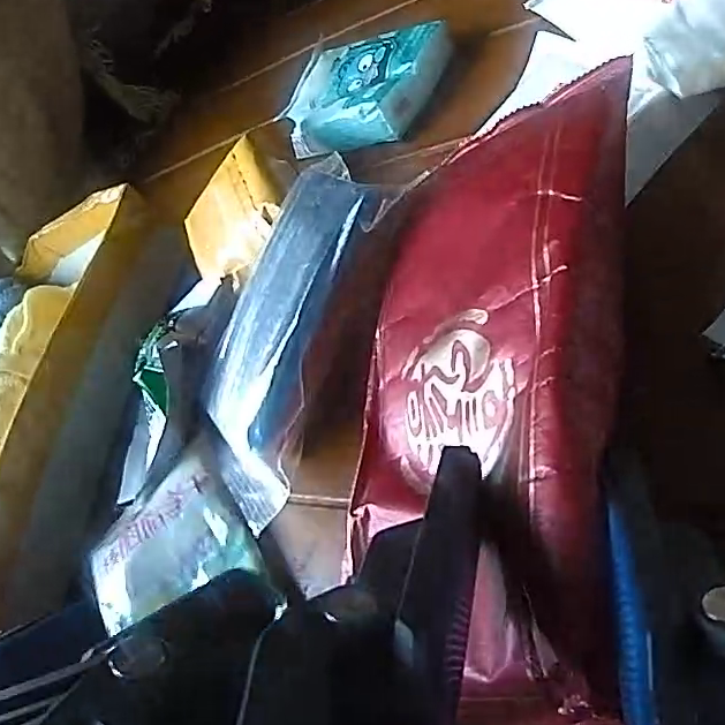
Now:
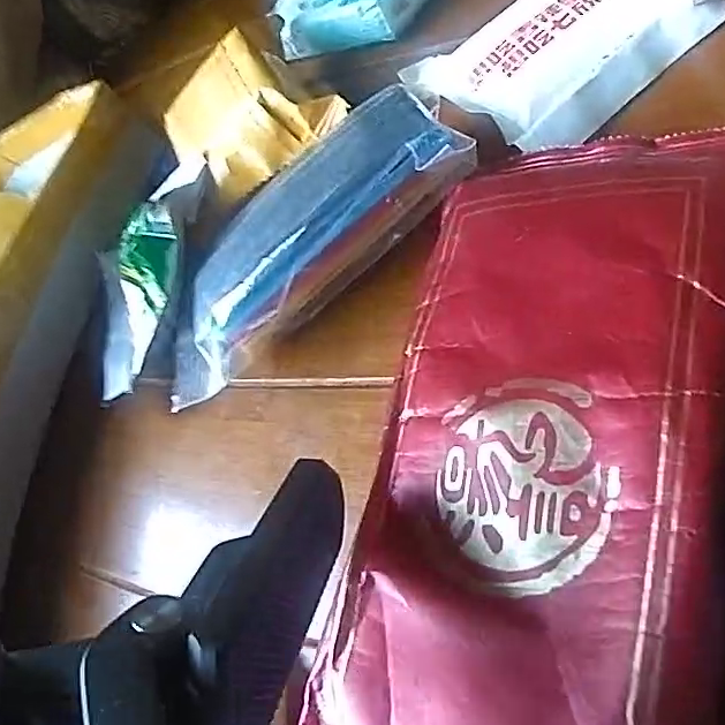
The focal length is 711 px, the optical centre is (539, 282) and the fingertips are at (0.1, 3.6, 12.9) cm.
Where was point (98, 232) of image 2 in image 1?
[129, 335]
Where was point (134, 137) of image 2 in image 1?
[160, 242]
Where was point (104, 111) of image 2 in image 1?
[129, 215]
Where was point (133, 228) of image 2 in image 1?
[145, 351]
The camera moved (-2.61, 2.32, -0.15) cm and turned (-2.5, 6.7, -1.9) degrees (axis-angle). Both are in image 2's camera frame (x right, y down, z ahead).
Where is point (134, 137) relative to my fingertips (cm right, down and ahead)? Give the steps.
Same point in image 1: (160, 242)
Lens distortion: too large to triangulate
Depth by eye ≈ 26.1 cm
Right of the camera ≈ -17.1 cm
Down from the camera ≈ -6.1 cm
From the fingertips = (right, down, depth) − fingertips = (-17.1, -6.1, 26.1) − (0.1, 3.6, 12.9) = (-17.2, -9.7, 13.2) cm
Between the fingers? no
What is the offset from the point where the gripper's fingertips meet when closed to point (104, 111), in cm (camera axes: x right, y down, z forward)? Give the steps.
Same point in image 1: (129, 215)
Lens distortion: too large to triangulate
Depth by eye ≈ 24.5 cm
Right of the camera ≈ -17.8 cm
Down from the camera ≈ -7.0 cm
From the fingertips = (right, down, depth) − fingertips = (-17.8, -7.0, 24.5) − (0.1, 3.6, 12.9) = (-17.9, -10.6, 11.6) cm
Between the fingers? no
